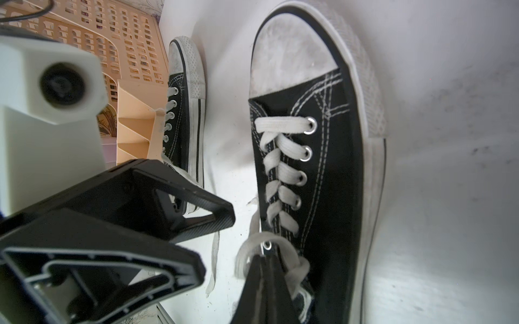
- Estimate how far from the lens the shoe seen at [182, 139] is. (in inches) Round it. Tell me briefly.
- In this image, the depth of the shoe seen at [182, 139] is roughly 11 in.
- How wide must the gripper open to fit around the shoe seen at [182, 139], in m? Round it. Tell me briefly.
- The width of the shoe seen at [182, 139] is 0.05 m.
